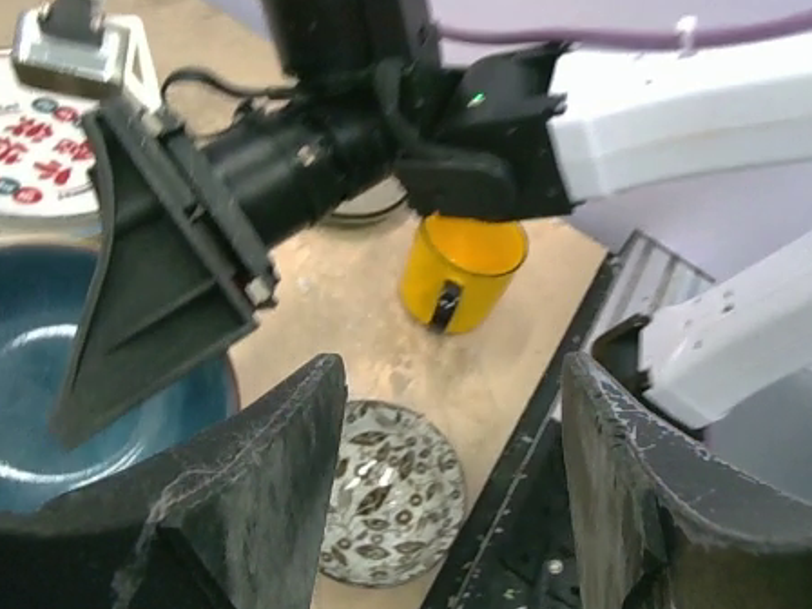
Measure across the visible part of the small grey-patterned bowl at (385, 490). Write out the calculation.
Real span ≈ 10.7 cm
Edge pixels: (383, 585), (414, 411)
Apparent span = √((414 - 383)² + (585 - 411)²) = 177 px
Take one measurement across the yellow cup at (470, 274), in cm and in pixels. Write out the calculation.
Real span ≈ 8.1 cm
Edge pixels: (409, 254), (507, 287)
Apparent span = √((507 - 409)² + (287 - 254)²) = 103 px
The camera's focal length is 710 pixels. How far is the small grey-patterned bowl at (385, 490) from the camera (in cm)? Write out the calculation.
Distance from the camera = focal length × real span / apparent span = 710 × 10.7 / 177 = 42.9 cm
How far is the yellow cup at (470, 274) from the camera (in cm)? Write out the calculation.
Distance from the camera = focal length × real span / apparent span = 710 × 8.1 / 103 = 55.8 cm
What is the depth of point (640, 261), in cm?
73.6
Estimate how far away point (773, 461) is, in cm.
62.4
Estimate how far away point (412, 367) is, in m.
0.561
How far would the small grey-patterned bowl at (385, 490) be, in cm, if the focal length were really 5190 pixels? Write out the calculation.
Distance from the camera = focal length × real span / apparent span = 5190 × 10.7 / 177 = 313.7 cm
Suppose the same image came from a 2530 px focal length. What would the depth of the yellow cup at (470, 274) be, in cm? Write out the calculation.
Distance from the camera = focal length × real span / apparent span = 2530 × 8.1 / 103 = 199.0 cm
